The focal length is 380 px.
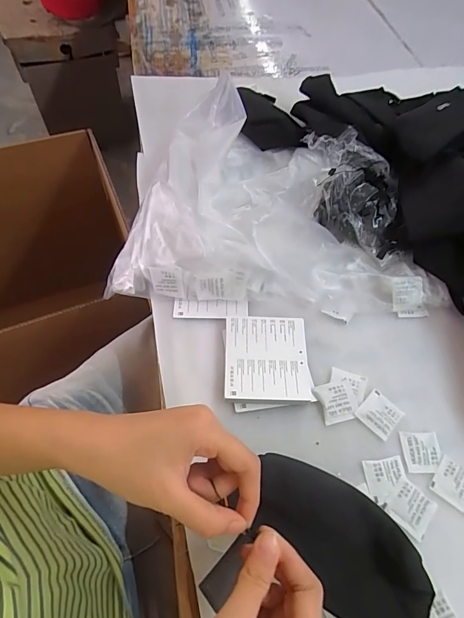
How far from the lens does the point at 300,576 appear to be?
23.4 centimetres

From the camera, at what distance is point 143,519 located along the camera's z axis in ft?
1.390

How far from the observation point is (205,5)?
0.908m

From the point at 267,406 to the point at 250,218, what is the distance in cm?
20.1

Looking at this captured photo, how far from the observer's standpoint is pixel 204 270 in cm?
43.9

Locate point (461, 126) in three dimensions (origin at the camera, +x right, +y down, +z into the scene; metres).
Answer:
(0.300, -0.239, 0.495)

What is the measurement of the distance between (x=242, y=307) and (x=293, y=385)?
0.115 metres

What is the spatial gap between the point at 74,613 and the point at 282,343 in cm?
29.6

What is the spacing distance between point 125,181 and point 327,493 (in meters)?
1.855

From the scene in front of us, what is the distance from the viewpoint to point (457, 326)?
1.504 feet

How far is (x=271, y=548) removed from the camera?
9.33 inches

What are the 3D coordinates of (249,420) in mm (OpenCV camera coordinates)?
(18, 115, 390)

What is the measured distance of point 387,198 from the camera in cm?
48.8

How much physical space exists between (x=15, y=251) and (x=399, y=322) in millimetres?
1003

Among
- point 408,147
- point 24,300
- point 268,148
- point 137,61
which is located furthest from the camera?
point 24,300

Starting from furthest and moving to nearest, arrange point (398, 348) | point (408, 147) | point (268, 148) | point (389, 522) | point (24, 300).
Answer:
point (24, 300) → point (268, 148) → point (408, 147) → point (398, 348) → point (389, 522)

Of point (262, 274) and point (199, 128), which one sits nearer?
point (262, 274)

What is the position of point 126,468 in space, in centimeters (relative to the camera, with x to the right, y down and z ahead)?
(-6.5, 9.8, 23.2)

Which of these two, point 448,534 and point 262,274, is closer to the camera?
point 448,534

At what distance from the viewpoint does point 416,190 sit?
1.590 feet

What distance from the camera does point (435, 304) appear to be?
466 mm

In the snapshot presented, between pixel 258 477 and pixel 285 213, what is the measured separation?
278 millimetres
